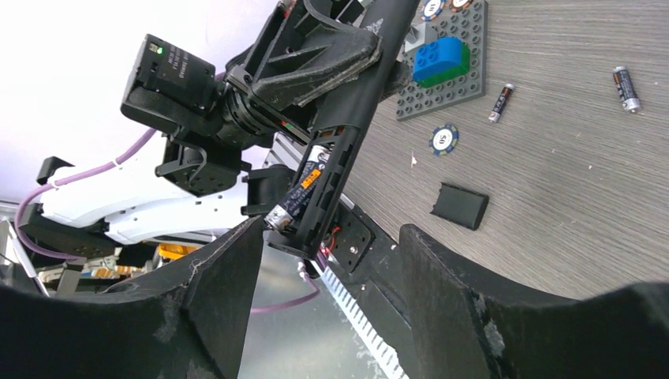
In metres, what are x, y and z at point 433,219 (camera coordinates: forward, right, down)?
(0.403, 0.114, 0.034)

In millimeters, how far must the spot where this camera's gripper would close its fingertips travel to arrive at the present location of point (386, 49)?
91

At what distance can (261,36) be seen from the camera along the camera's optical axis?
0.227 m

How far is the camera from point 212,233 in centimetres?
63.2

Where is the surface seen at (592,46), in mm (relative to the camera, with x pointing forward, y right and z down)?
(314, 237, -133)

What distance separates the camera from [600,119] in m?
0.294

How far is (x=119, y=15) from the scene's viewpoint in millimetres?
541

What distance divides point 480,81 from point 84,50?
1.957 ft

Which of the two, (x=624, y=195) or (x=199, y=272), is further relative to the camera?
(x=624, y=195)

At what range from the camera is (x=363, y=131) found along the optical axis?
15.5cm

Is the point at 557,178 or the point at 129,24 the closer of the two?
the point at 557,178

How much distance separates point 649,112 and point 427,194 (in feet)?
0.705

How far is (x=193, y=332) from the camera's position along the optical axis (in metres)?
0.079

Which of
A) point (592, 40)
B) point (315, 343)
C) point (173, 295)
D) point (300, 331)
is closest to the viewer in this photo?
point (173, 295)

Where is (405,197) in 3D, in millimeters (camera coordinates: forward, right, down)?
(446, 89, 8)

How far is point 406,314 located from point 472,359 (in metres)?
0.348

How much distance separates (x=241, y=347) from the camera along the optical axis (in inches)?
4.81

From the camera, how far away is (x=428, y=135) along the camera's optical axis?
439 millimetres

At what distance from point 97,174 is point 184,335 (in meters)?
0.383

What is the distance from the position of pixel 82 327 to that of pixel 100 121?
0.682m

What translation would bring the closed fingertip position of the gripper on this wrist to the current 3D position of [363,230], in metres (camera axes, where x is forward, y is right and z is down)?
(0.329, 0.041, 0.038)

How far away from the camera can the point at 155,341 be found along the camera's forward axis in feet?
0.204

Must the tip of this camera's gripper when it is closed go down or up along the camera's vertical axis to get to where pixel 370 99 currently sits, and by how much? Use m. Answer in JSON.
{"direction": "up", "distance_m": 0.059}

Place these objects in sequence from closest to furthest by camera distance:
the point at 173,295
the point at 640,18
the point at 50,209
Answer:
the point at 173,295 < the point at 640,18 < the point at 50,209

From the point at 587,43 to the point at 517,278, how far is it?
0.756ft

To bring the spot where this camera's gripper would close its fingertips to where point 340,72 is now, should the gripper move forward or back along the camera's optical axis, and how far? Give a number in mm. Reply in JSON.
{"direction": "forward", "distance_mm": 20}

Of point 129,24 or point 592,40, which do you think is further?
point 129,24
